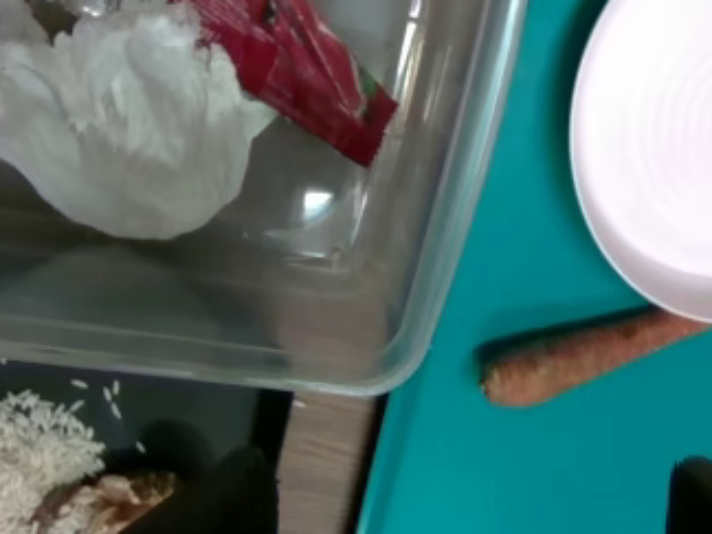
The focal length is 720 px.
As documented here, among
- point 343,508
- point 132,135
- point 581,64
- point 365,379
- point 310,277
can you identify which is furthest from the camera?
point 343,508

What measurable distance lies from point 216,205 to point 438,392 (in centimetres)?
13.6

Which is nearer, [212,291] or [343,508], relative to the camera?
[212,291]

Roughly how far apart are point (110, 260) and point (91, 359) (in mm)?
84

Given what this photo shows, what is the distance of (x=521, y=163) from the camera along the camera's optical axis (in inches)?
12.00

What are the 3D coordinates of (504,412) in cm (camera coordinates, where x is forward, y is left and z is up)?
(33.9, -7.1, -6.9)

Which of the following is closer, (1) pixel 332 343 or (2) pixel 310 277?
(1) pixel 332 343

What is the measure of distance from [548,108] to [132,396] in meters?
0.214

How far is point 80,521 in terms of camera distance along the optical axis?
319 mm

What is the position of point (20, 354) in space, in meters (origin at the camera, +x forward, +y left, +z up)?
(0.203, 0.086, -0.023)

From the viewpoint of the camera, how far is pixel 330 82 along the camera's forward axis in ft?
0.852

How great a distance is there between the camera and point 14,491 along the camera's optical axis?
315mm

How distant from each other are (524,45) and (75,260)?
194 mm

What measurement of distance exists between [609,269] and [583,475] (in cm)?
10.9

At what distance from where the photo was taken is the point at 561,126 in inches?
11.87

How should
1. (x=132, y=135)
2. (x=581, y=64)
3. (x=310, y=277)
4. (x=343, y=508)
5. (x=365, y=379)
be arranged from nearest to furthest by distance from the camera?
1. (x=365, y=379)
2. (x=132, y=135)
3. (x=581, y=64)
4. (x=310, y=277)
5. (x=343, y=508)

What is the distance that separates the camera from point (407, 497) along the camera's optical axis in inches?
13.65

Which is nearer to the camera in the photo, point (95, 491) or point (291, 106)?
point (291, 106)

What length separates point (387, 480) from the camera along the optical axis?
13.42 inches

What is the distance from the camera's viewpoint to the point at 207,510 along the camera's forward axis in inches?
3.06

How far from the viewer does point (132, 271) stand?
27.7 cm

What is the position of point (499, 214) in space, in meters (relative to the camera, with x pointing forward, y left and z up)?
(0.311, -0.064, 0.023)

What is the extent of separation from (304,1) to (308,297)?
4.63 inches
